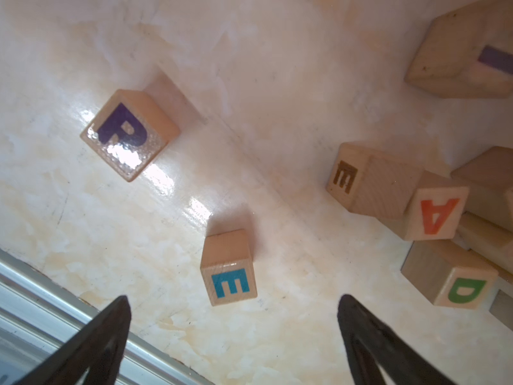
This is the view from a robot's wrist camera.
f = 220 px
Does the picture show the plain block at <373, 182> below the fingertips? No.
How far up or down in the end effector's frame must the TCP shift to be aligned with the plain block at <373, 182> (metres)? Move 0.041 metres up.
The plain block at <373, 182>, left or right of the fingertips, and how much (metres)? Approximately 0.070 metres to the right.
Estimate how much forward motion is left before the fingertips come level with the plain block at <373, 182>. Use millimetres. Something like 36 millimetres.
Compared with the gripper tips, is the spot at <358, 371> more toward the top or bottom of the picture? The spot at <358, 371> is nearer the bottom of the picture than the gripper tips.
